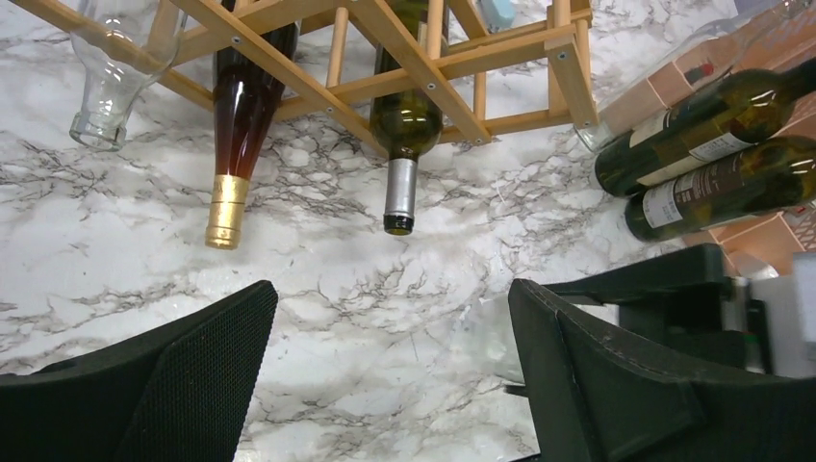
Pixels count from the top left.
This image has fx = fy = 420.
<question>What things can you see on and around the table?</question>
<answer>Bottles, a wooden rack, a pinkish crate</answer>
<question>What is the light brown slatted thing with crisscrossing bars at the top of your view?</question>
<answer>It is a wooden wine rack.</answer>
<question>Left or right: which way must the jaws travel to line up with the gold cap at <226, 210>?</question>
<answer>left</answer>
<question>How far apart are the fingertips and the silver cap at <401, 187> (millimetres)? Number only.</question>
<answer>248</answer>
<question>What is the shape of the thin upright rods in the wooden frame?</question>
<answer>Cylindrical</answer>
